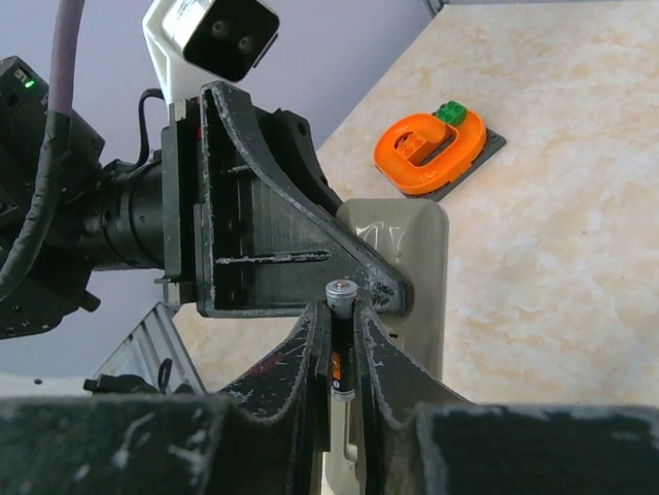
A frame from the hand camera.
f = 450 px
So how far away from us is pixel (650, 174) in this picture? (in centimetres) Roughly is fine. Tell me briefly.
From the lens, pixel (650, 174) is about 39 centimetres away.

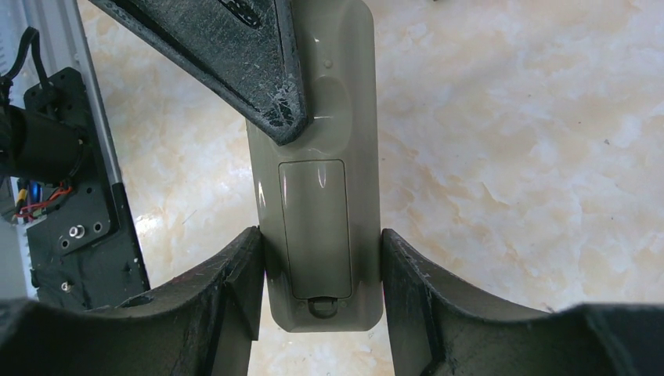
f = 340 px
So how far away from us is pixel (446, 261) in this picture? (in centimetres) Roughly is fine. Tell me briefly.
From the lens, pixel (446, 261) is about 26 centimetres away.

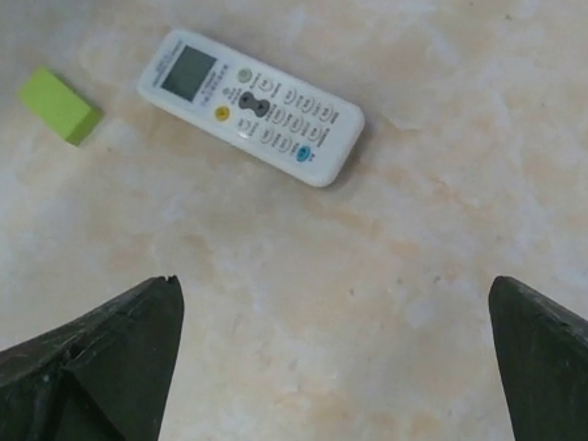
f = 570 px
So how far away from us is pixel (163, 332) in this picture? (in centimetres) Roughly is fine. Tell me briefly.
From the lens, pixel (163, 332) is about 14 centimetres away.

